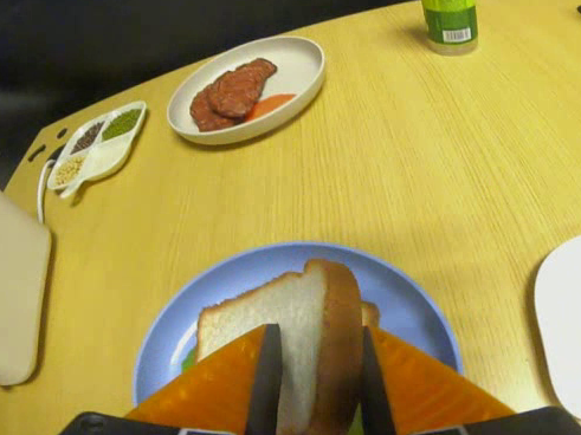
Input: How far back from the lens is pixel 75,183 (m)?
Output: Pixel 75,183 has a depth from the camera of 0.429m.
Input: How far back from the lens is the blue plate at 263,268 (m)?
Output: The blue plate at 263,268 has a depth from the camera of 0.251m.
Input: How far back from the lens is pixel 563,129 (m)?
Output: Pixel 563,129 has a depth from the camera of 0.262m.
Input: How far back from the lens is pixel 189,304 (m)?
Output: Pixel 189,304 has a depth from the camera of 0.238m.
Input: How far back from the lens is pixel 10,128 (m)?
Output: Pixel 10,128 has a depth from the camera of 0.674m.
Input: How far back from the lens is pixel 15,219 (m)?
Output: Pixel 15,219 has a depth from the camera of 0.327m.
